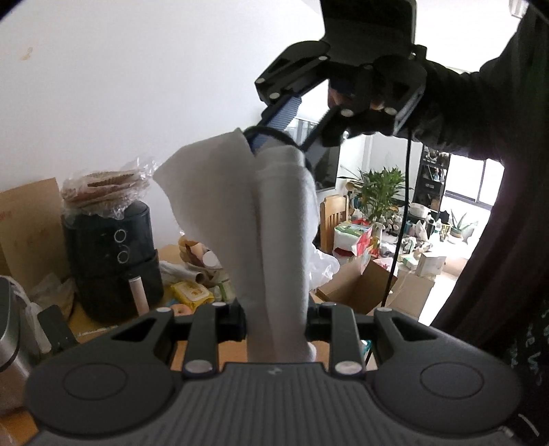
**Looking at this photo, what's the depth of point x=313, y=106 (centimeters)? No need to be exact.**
It's about 173cm away.

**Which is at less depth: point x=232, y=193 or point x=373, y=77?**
Point x=232, y=193, I think.

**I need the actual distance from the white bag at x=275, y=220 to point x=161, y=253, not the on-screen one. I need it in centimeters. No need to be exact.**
Estimated: 96cm.

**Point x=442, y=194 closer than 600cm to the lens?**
Yes

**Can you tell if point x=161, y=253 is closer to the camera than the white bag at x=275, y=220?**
No

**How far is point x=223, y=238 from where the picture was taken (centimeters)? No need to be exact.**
Its depth is about 11cm.

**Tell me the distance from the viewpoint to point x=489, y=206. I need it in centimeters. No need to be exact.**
Point x=489, y=206 sits about 264cm away.

